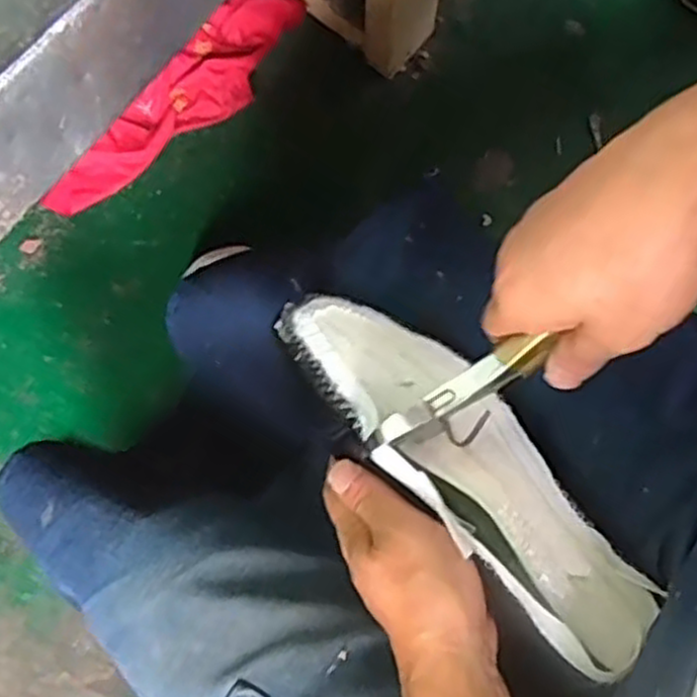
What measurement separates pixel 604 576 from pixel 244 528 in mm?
213

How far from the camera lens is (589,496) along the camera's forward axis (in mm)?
425

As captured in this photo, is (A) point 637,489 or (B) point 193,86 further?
(B) point 193,86

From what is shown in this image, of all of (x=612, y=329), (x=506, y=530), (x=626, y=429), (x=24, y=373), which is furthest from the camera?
(x=24, y=373)

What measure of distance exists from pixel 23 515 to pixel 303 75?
713 millimetres

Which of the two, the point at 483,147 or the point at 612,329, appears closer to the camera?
the point at 612,329

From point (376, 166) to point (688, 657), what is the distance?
2.690 feet

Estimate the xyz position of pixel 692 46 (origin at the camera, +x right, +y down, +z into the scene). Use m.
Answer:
(0.484, -0.425, 1.085)

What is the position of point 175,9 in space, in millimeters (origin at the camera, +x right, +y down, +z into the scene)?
(-77, -151, 356)

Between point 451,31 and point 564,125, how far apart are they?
0.688 ft

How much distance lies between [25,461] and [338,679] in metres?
0.259

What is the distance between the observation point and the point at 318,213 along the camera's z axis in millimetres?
1038

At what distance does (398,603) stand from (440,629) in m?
0.025

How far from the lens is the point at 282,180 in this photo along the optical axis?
1.035m

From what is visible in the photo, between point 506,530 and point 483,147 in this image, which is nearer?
point 506,530

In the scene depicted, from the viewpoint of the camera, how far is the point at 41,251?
3.434ft

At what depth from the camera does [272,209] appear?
1034 millimetres

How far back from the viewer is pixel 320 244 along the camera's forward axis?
1036 mm

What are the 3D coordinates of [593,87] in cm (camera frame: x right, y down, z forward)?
(34.6, -36.8, 109.5)

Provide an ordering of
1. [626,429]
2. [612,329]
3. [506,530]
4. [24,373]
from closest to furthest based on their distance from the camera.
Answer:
1. [612,329]
2. [506,530]
3. [626,429]
4. [24,373]

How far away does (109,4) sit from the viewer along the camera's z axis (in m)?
0.335

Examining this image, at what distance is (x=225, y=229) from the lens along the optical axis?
1029 mm

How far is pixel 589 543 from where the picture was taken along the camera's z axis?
406mm
